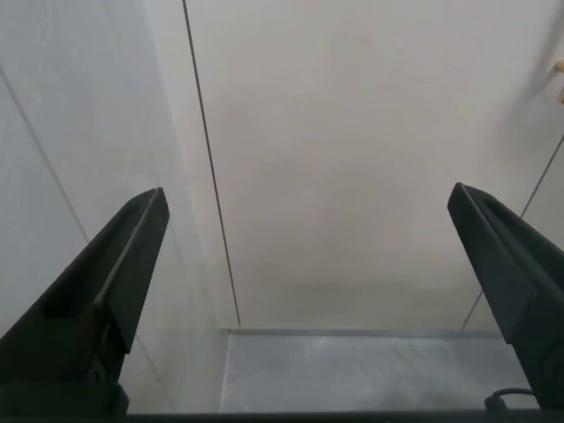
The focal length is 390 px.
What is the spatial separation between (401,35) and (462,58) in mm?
81

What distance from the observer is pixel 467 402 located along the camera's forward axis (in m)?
0.71

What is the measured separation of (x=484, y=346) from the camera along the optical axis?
30.85 inches

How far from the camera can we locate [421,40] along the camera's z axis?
0.43 meters

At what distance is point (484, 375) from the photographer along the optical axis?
0.74m

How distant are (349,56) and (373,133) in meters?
0.11

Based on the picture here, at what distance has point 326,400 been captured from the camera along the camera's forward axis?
71.1 cm

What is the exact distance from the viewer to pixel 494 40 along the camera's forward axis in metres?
0.43

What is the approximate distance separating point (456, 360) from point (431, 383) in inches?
3.04

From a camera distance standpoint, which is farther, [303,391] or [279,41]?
[303,391]

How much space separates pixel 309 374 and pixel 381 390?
13.9cm

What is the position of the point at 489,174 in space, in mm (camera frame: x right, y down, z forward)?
(302, -54, 556)

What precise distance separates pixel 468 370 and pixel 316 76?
64.7 cm

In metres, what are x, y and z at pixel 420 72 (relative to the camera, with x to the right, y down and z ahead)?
(0.163, -0.164, 0.453)

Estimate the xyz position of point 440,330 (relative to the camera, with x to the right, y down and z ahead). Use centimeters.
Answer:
(33.8, 25.5, 81.3)

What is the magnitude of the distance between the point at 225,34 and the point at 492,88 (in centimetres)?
32.8

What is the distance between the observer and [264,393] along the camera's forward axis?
72.1 cm

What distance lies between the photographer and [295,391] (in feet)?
2.37

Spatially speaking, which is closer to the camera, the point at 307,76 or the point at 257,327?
the point at 307,76

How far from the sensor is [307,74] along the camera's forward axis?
455mm
